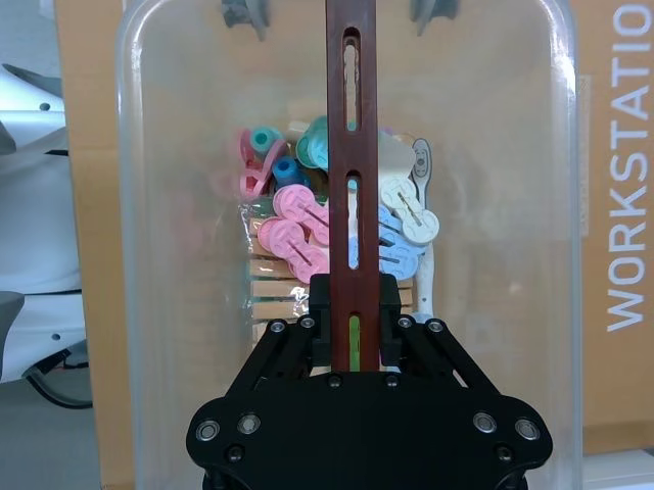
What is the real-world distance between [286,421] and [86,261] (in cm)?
29.4

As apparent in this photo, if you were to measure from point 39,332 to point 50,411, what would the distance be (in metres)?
0.478

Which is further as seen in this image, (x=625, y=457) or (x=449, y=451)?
(x=625, y=457)

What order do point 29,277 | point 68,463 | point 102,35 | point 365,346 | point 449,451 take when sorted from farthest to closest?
point 68,463 → point 29,277 → point 102,35 → point 365,346 → point 449,451

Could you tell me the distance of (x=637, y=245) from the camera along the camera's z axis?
1.259 ft

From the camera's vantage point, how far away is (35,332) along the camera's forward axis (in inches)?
18.26

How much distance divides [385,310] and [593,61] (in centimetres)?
36.2

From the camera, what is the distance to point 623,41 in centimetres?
36.6

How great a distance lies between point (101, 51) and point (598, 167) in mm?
448

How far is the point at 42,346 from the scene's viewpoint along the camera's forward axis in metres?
0.562

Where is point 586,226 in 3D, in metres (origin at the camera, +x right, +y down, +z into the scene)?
(0.248, -0.019, 0.377)

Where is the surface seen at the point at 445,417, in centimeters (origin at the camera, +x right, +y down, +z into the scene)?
(3.3, 4.7, 10.9)

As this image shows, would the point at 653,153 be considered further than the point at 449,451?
Yes

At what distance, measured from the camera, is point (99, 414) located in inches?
13.46

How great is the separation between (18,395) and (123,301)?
0.695 m

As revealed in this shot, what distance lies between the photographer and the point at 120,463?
346 mm

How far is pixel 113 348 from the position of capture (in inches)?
13.38

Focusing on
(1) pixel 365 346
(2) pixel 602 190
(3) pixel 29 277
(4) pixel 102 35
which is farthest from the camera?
(3) pixel 29 277

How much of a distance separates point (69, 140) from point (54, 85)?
0.394m

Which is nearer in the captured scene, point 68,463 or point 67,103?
point 67,103

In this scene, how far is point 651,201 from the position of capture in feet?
1.252

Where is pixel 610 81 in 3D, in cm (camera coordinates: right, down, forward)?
(26.5, -15.3, 36.8)

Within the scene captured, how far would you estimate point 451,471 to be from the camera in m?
0.096
